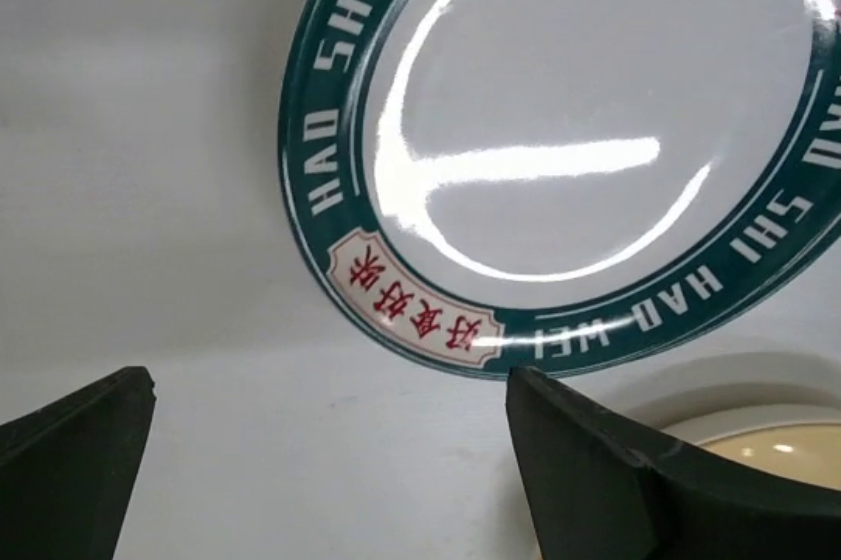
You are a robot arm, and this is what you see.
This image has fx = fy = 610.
You're trying to reach the plate near (x=559, y=141). Move left or right? right
Quick check: fingertips to the plate near (x=559, y=141), along the approach axis, how far, in inches? Leave out the unit. 3.3
